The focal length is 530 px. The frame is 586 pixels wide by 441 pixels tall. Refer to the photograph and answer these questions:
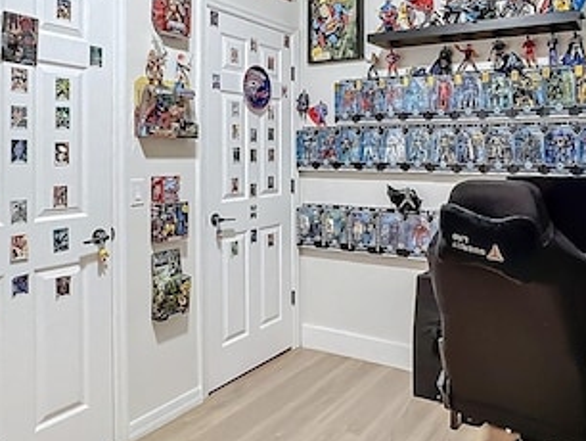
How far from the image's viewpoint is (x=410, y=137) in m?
3.05

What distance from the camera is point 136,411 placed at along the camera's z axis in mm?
2707

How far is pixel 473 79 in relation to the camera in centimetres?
281

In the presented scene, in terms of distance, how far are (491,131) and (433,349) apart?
1.27 m

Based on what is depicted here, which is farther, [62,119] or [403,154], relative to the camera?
[403,154]

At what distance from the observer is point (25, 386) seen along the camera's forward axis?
2.27 m

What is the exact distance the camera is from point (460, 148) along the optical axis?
2.89 m

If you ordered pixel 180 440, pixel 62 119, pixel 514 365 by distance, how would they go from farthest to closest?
pixel 180 440, pixel 62 119, pixel 514 365

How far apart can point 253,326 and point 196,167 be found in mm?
1077

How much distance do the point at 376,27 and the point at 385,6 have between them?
18 centimetres

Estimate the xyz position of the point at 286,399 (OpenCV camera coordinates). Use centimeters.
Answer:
(-1, 92, 302)

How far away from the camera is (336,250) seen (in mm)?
3517

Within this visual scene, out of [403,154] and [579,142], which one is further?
[403,154]

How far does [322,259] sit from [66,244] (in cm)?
171

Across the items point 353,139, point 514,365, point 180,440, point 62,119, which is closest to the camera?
point 514,365

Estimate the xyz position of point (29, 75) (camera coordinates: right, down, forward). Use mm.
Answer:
(-1011, -578, 2126)

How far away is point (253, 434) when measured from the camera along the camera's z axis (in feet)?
8.82

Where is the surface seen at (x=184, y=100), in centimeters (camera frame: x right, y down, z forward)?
(-53, -61, 267)

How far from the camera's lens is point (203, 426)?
279cm

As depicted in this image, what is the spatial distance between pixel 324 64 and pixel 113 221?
1.70 m

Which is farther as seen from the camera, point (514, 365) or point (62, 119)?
point (62, 119)

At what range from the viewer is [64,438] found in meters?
2.42

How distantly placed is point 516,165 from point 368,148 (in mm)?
887
